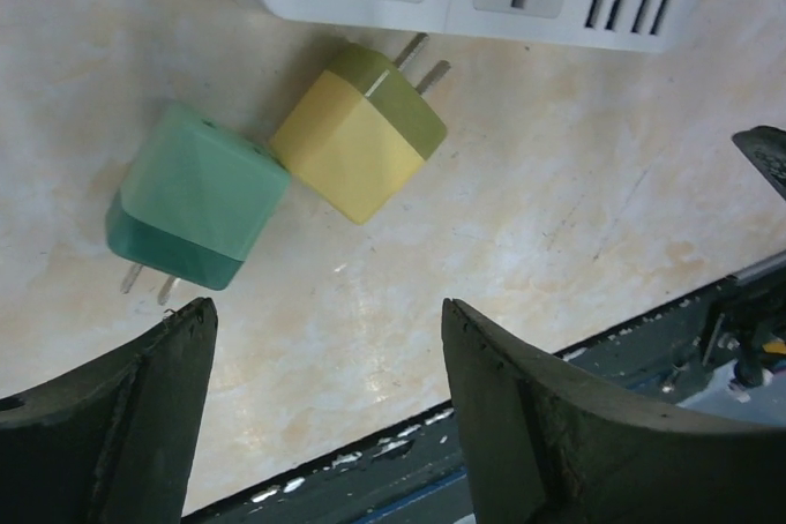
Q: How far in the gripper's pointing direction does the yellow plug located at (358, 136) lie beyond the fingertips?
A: 42 mm
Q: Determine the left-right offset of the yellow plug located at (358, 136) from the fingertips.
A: 9 mm to the right
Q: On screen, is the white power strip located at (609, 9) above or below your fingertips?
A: above
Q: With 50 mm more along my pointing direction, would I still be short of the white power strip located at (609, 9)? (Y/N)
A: Y
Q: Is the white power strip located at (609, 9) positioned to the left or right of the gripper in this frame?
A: right
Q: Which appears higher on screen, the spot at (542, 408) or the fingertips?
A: the fingertips
